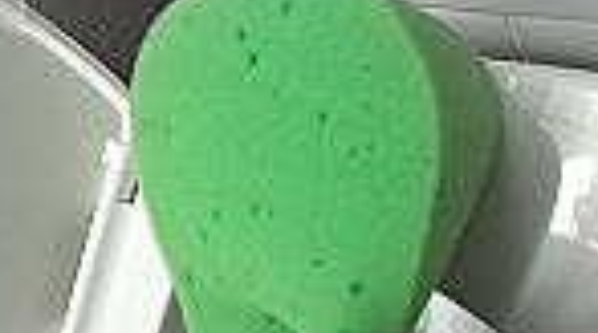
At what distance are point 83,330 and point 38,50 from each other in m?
0.20

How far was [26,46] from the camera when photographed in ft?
0.72

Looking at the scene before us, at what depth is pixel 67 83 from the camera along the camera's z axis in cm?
23.8

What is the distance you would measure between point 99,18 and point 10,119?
30.7 cm

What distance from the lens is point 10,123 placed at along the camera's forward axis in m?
0.22

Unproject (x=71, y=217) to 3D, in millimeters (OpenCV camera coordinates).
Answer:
(-169, 38, 252)

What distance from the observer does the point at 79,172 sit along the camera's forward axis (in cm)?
25.0

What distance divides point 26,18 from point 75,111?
63 mm

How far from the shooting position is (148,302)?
0.771ft

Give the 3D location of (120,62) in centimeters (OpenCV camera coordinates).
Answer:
(-25.7, -14.9, 50.0)

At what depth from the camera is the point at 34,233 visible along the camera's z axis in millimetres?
241

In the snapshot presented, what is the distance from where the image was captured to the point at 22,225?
9.29 inches

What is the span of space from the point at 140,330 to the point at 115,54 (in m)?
0.40

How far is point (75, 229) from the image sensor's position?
254 mm

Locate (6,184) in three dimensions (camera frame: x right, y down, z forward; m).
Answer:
(-0.198, 0.012, 0.228)

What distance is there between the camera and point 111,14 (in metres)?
0.48

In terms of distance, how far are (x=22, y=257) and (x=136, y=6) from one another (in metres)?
0.39

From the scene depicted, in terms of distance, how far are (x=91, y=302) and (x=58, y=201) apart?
0.263 feet
